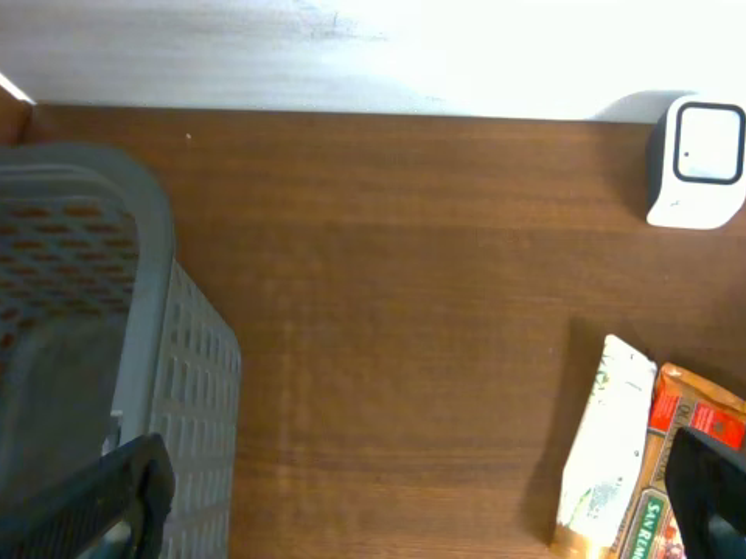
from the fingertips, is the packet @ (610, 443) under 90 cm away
yes
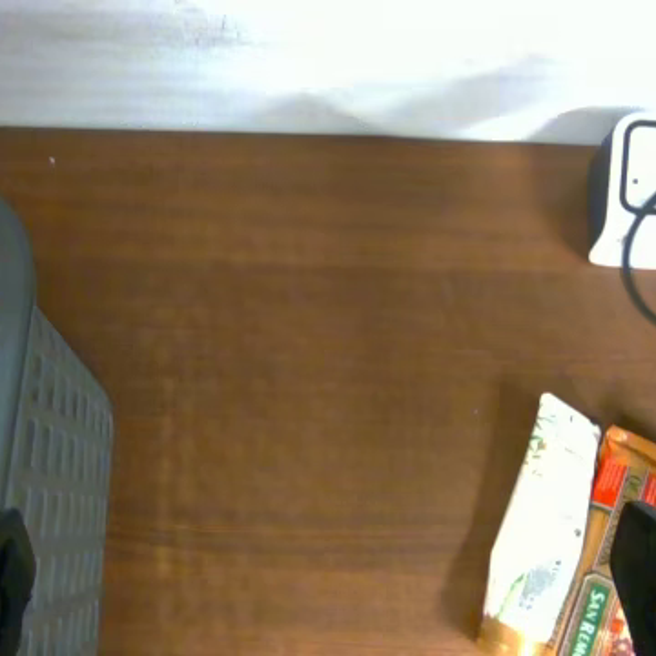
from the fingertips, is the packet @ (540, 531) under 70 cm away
yes
